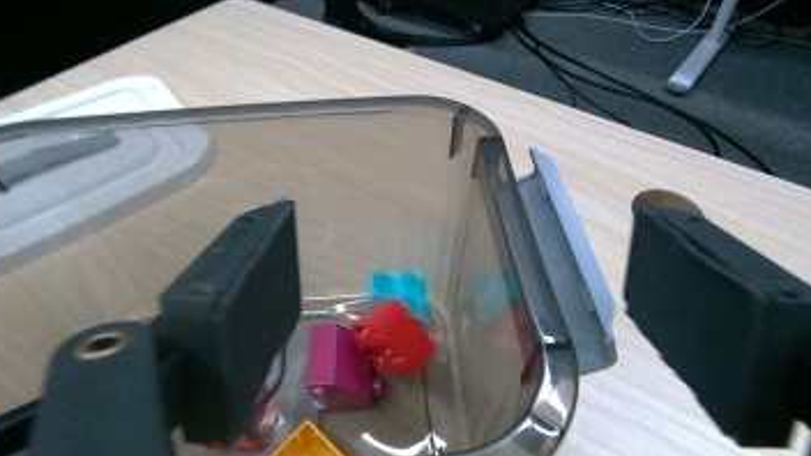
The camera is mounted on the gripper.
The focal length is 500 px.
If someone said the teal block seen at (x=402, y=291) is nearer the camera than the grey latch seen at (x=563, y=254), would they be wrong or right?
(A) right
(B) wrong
B
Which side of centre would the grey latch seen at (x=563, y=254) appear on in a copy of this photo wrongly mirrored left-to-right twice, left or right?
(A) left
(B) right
B
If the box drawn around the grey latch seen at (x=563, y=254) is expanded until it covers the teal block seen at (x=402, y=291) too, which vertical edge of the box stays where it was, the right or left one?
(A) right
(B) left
A
